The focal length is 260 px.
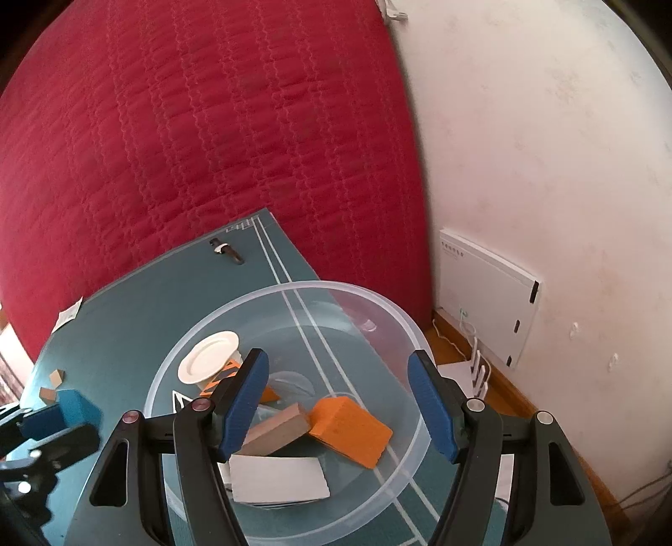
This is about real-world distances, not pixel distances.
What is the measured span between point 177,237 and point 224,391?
0.651 m

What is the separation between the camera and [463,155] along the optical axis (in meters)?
0.590

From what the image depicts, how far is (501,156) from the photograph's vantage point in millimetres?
468

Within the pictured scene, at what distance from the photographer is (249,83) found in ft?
1.563

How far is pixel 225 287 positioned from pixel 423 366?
1.061ft

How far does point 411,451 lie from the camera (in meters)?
0.106

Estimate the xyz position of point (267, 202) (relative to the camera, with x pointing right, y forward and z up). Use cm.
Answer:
(-17.9, 63.9, 21.4)

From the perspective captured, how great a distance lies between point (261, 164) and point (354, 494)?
67.0cm

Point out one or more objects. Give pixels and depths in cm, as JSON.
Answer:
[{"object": "white block", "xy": [277, 481], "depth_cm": 11.0}, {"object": "orange block", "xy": [351, 431], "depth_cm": 13.2}, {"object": "bowl", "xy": [387, 311], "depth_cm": 19.8}, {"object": "brown block", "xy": [279, 431], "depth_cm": 13.1}, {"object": "white lid", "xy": [208, 361], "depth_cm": 19.2}]

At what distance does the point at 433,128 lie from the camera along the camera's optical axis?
639mm

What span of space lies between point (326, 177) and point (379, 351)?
0.578 meters

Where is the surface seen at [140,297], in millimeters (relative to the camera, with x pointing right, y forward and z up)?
(-382, 399, -27)

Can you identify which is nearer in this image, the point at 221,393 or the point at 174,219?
the point at 221,393

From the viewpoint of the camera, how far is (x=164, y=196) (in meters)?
0.529

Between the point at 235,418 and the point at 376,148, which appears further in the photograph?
the point at 376,148

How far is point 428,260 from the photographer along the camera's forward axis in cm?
93.6

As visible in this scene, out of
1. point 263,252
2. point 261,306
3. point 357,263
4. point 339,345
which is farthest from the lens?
point 357,263

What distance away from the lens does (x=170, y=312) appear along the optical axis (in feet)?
1.088
